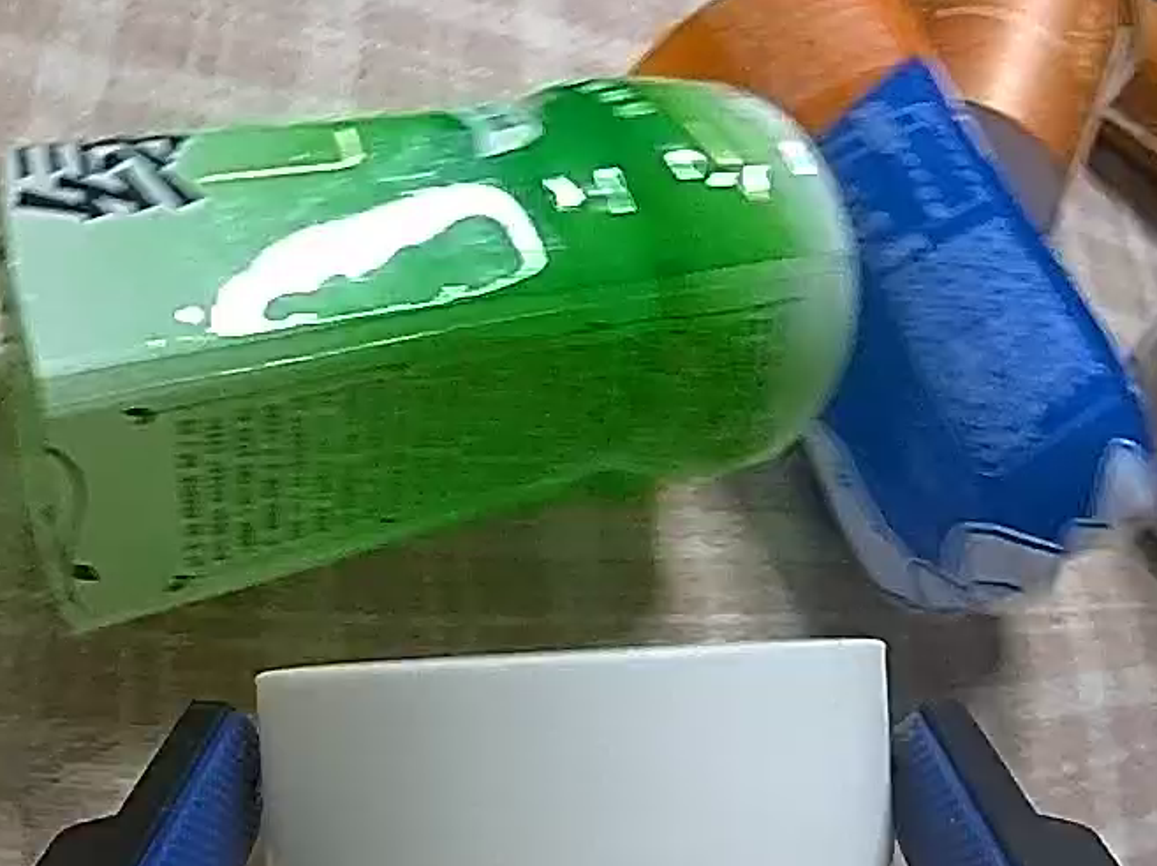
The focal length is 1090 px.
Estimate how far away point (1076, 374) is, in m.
0.179
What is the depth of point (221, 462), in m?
0.114
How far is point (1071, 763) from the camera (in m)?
0.235
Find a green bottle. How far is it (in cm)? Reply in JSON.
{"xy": [291, 347], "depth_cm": 11.3}
